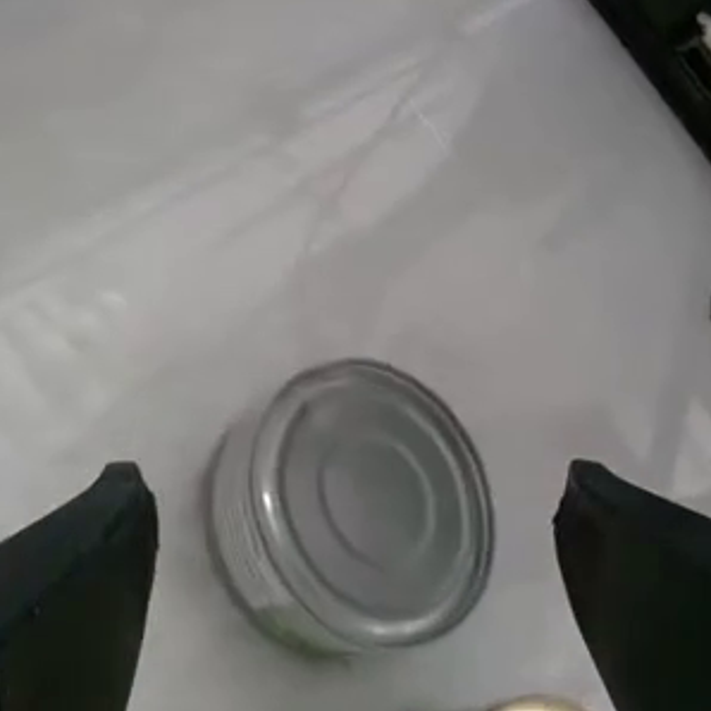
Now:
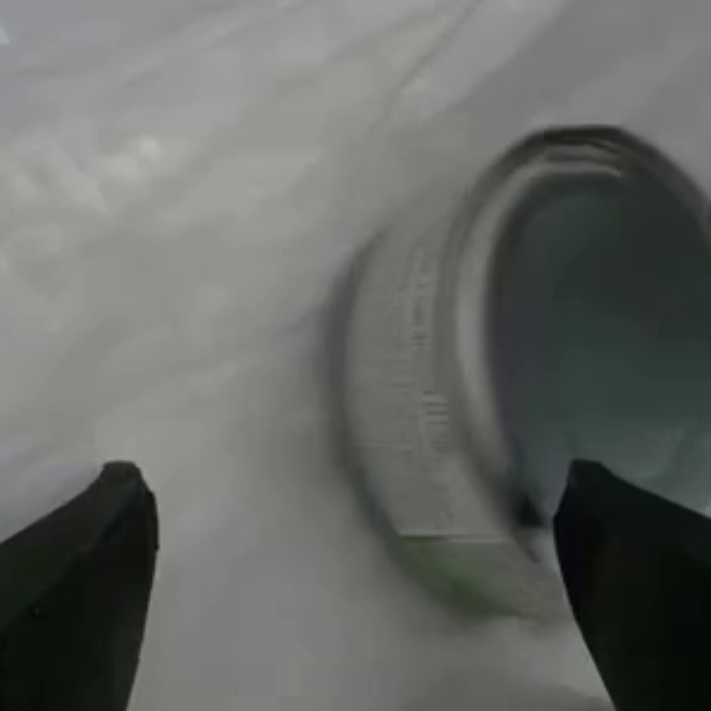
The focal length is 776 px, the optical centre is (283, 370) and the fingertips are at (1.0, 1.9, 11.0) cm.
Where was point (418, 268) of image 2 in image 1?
[238, 456]
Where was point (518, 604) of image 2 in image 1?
[332, 649]
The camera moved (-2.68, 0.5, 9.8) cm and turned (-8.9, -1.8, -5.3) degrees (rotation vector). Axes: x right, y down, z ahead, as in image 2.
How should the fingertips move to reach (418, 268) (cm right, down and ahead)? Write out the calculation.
Same point in image 1: (238, 456)
Lens distortion: small
With the camera's turn undone = (238, 456) rotated by (8.9, 1.8, 5.3) degrees = (260, 332)
Shift in x = 260 − 418 = -158 px
Pixels from centre = 260 − 283 = -23 px
Depth = (focal length × move right − pixels from centre × move ahead) ÷ shift = (776 × (-2.68) − (-23) × 9.8) ÷ (-158) = (-2079.68 − (-225.4)) ÷ (-158) = -1854.28 ÷ (-158) = 11.7 cm
Right of the camera = (x − centre x) × depth ÷ focal length = (418 − 283) × 11.7 ÷ 776 = 2.0 cm
Down from the camera = (y − centre y) × depth ÷ focal length = (268 − 370) × 11.7 ÷ 776 = -1.5 cm
Offset = (right, down, depth) − fingertips = (2.0, -1.5, 11.7) − (1.0, 1.9, 11.0) = (1.0, -3.4, 0.7) cm
Between the fingers? no
